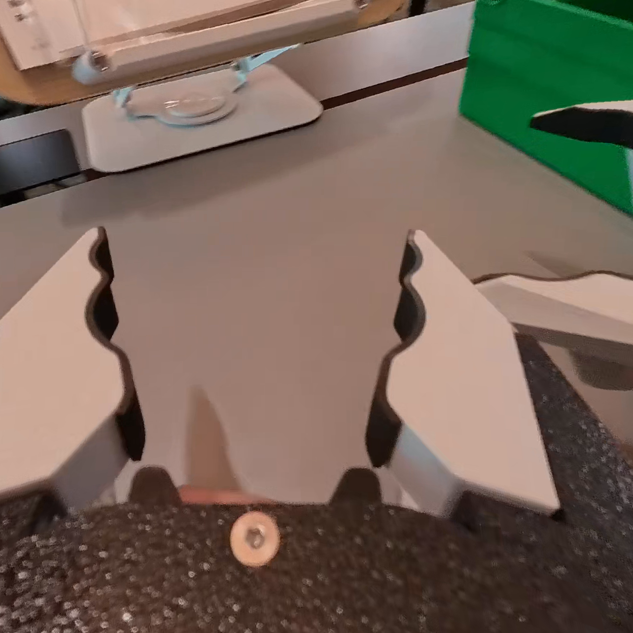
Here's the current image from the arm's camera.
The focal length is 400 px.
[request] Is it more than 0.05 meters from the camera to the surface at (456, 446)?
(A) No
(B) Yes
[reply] B
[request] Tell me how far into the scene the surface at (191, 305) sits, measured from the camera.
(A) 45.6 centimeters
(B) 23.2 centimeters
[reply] B
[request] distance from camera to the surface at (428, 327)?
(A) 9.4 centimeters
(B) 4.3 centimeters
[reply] A
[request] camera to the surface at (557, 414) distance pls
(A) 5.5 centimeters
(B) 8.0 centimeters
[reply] B
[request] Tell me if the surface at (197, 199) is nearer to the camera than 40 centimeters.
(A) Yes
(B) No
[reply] A
